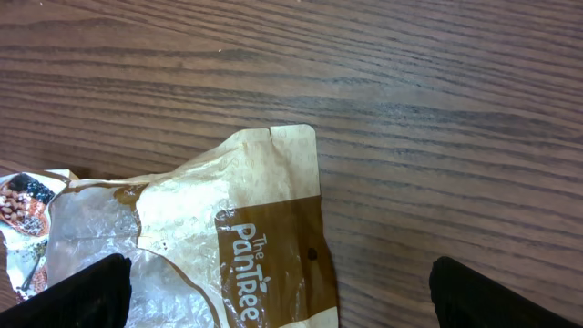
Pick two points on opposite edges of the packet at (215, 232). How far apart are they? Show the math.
Physical size ≈ 17.3 cm
Edge pixels: (48, 245), (321, 225)
Size in pixels = √((321 − 48)² + (245 − 225)²) = 274 px
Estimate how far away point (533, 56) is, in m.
0.16
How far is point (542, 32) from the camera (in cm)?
15.5
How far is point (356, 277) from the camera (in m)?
0.18
